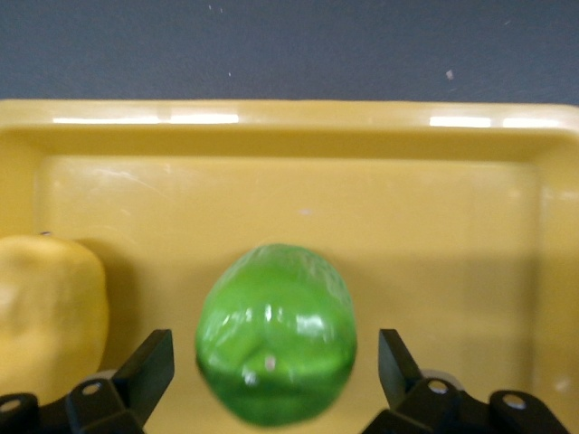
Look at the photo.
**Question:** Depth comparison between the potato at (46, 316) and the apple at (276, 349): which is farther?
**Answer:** The potato

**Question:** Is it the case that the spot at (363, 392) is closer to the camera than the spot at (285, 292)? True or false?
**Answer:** False

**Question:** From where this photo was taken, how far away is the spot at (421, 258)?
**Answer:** 19.5 centimetres

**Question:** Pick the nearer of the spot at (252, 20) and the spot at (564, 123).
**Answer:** The spot at (564, 123)

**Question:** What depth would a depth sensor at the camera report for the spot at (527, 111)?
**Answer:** 16.7 centimetres

